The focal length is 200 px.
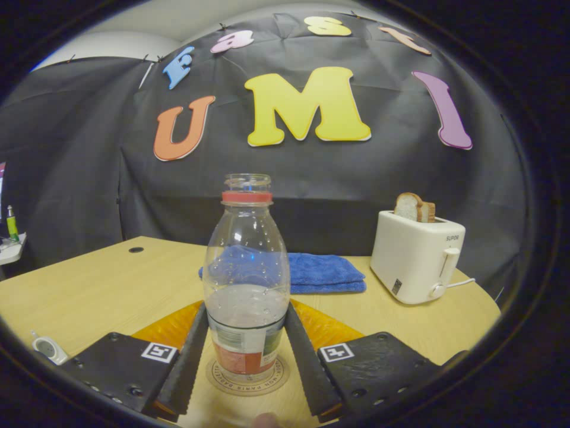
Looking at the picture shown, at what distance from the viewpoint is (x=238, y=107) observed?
1.678 ft

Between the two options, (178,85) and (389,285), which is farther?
(178,85)

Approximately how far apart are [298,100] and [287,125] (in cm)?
10.0

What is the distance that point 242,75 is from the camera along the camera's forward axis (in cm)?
50.5

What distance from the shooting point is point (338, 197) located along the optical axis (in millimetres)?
445

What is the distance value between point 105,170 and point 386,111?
1.214 m

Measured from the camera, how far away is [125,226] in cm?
73.7

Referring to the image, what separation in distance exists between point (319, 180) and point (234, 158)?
0.253 meters

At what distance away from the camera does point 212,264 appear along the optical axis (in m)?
0.100

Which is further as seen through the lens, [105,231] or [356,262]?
[105,231]

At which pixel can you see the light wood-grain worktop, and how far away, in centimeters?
[104,291], 21.9 centimeters

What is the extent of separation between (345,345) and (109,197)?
3.643 ft

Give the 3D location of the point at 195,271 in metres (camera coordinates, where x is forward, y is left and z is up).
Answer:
(0.385, 0.203, -0.154)

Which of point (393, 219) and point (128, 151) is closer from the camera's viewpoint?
point (393, 219)

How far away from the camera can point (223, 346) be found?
0.099 meters

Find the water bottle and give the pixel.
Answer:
(247,285)

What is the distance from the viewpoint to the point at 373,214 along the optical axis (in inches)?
16.99

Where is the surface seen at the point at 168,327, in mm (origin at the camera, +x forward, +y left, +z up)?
(77, 65, -77)

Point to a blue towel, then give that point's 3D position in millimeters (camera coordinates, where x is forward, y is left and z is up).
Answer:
(324, 273), at (350, -81, -129)

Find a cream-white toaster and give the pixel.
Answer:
(416, 258)

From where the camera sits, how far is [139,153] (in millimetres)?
655
